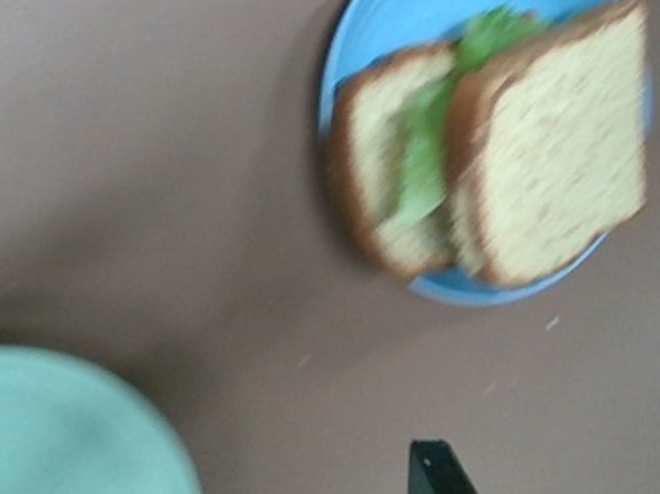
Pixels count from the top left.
- deeper object, the spot at pixel x=33, y=313 vs the spot at pixel x=578, y=428: the spot at pixel x=578, y=428
- real distance the spot at pixel x=204, y=115 to the spot at pixel x=491, y=111: 13.0 cm
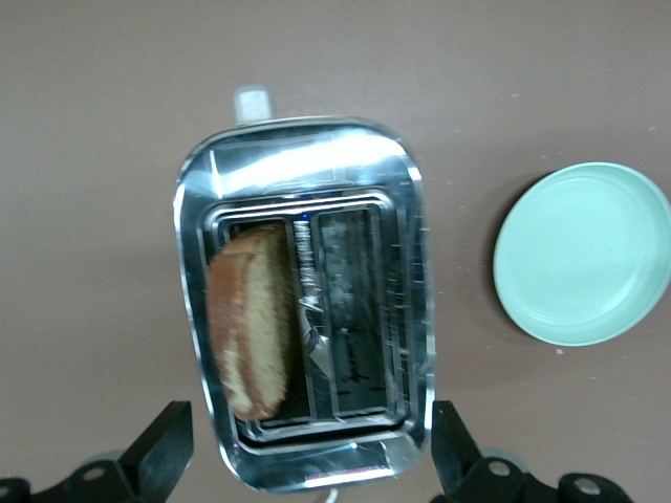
- deeper object, the spot at pixel x=635, y=238 vs the spot at pixel x=296, y=124: the spot at pixel x=635, y=238
- real distance the spot at pixel x=358, y=478 to the spot at pixel x=296, y=124: 23.8 cm
